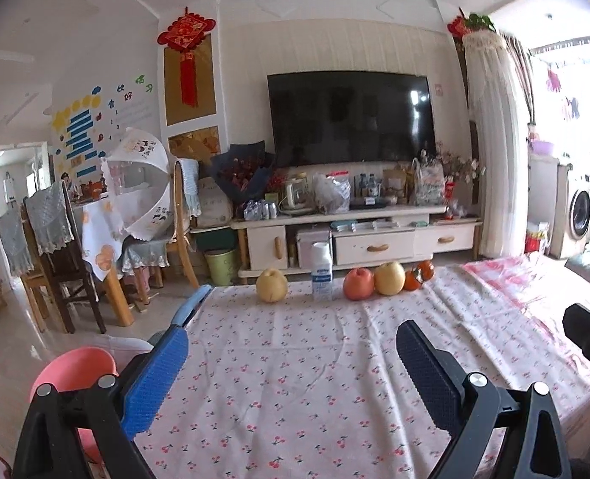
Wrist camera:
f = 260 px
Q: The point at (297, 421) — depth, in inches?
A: It's 11.5 inches away.
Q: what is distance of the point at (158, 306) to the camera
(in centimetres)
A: 154.2 centimetres, roughly.
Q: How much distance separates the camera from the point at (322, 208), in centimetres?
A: 163.8 centimetres.
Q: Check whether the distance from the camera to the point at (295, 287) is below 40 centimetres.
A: Nope.
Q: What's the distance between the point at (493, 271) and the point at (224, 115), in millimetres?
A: Straight line: 1850 millimetres.
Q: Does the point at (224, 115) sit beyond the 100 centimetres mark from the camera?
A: Yep.
